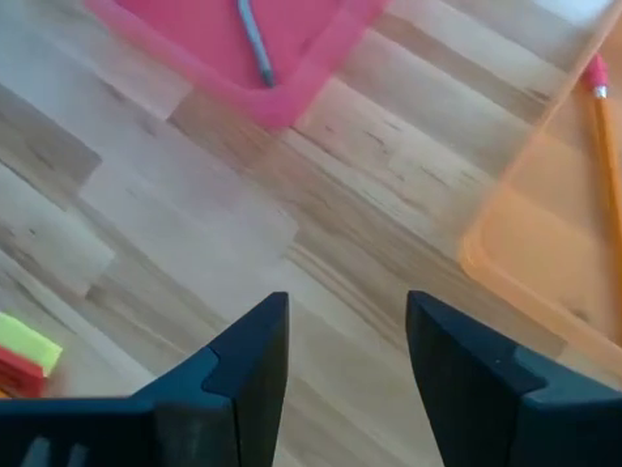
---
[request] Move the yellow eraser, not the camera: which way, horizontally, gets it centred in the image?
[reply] right
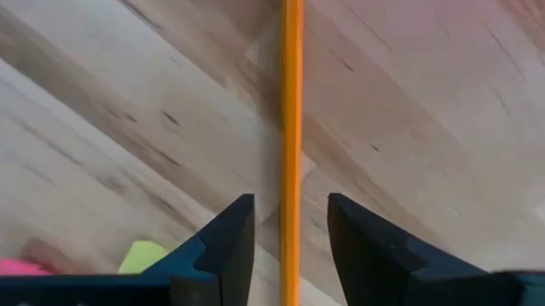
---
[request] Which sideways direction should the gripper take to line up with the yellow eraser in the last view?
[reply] left
